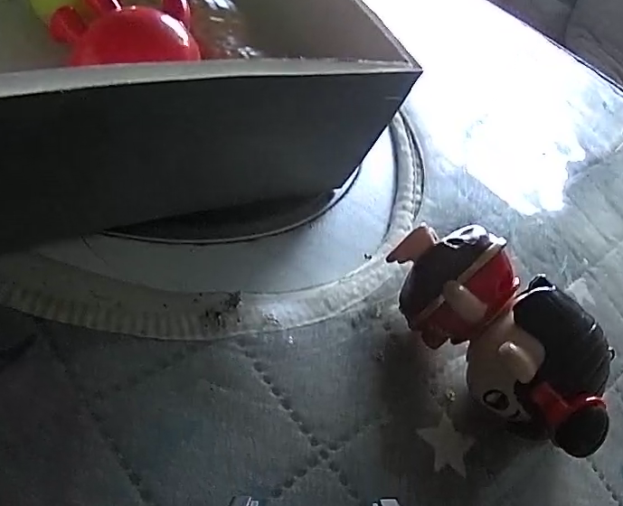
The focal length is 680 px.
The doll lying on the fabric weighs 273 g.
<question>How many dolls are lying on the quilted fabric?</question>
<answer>There is one doll lying on the fabric.</answer>
<question>How far is the surface at column 25, row 231 from the glossy red-and-black doll at column 502, row 341? Use meters. Roughly is fine.</question>
<answer>about 0.16 m</answer>
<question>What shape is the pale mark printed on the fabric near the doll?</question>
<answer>A five-pointed star.</answer>
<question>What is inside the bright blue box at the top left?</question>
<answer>The box is dark grey or black, not bright blue; a shiny red object is in it.</answer>
<question>The surface at column 25, row 231 is how far from the camera? Use meters. Roughly is fine.</question>
<answer>about 0.19 m</answer>
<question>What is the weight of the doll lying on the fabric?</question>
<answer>The doll weighs 273 g.</answer>
